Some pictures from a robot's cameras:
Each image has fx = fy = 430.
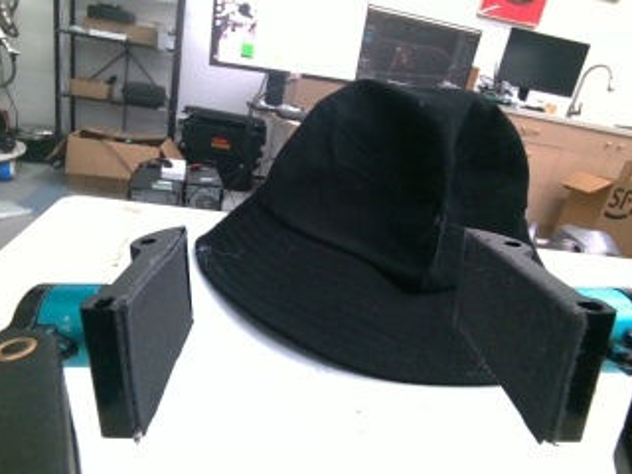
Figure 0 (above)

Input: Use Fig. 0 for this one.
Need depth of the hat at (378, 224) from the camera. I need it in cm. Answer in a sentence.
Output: The hat at (378, 224) lies at roughly 29.6 cm from the camera.
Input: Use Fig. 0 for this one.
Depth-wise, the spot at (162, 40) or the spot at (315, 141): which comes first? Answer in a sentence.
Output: Comparing how far the spot at (162, 40) and the spot at (315, 141) are from the camera, the nearer is the spot at (315, 141).
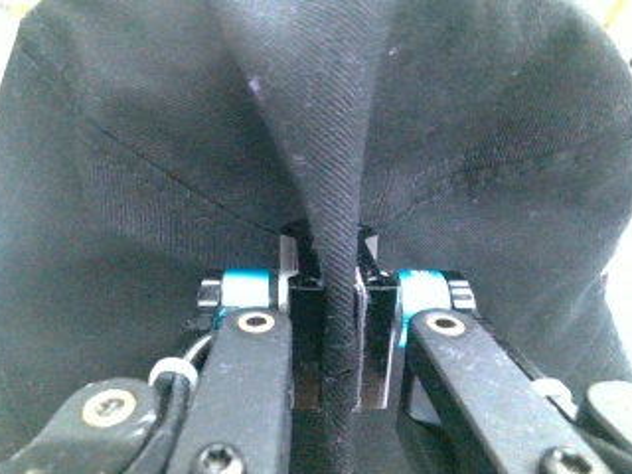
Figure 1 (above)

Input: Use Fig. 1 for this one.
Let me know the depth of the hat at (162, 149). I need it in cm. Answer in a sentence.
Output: By my estimate, the hat at (162, 149) is 10.3 cm from the camera.
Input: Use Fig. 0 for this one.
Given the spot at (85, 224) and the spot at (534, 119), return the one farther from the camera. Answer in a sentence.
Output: Ranking the spot at (85, 224) and the spot at (534, 119) by depth, the farther comes out as the spot at (534, 119).
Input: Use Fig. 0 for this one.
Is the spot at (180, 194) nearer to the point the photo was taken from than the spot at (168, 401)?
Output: No.
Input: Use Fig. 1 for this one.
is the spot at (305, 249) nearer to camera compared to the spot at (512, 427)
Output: No.
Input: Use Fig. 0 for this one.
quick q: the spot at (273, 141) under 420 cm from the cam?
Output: Yes.
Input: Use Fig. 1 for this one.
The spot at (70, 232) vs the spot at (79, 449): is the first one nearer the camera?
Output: No.
